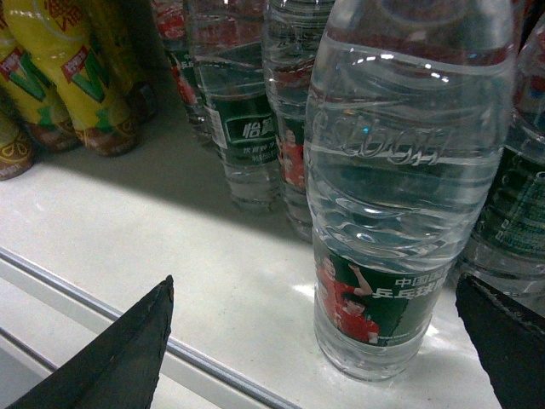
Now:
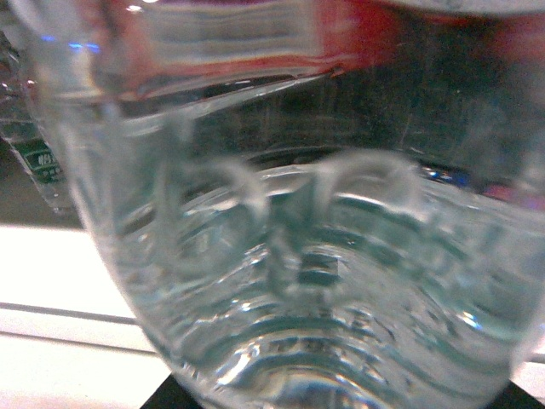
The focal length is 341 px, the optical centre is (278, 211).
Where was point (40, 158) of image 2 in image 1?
[246, 127]
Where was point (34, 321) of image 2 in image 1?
[216, 388]
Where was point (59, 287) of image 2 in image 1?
[253, 342]
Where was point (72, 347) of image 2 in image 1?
out of view
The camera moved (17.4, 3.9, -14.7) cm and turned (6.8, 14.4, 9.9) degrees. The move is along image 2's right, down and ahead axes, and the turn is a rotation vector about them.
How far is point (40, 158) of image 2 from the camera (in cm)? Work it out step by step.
Same point in image 1: (246, 127)
Lens distortion: small
Without the rotation = (246, 127) rotated by (-6.8, -14.4, -9.9) degrees = (146, 180)
Shift in x = 146 - 40 = 106 px
Pixels from centre = 146 - 278 = -132 px
Depth = (focal length * move right - pixels from centre * move ahead) / shift = (341 * 17.4 - (-132) * (-14.7)) / 106 = (5933.4 - 1940.4) / 106 = 3993 / 106 = 37.7 cm
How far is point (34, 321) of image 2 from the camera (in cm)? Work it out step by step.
Same point in image 1: (216, 388)
Lens distortion: small
Without the rotation = (216, 388) rotated by (-6.8, -14.4, -9.9) degrees = (154, 477)
Shift in y = 477 - 321 = 156 px
Pixels from centre = 477 - 211 = 266 px
Depth = (focal length * move down - pixels from centre * move ahead) / shift = (341 * 3.9 - 266 * (-14.7)) / 156 = (1329.9 - (-3910.2)) / 156 = 5240.1 / 156 = 33.6 cm
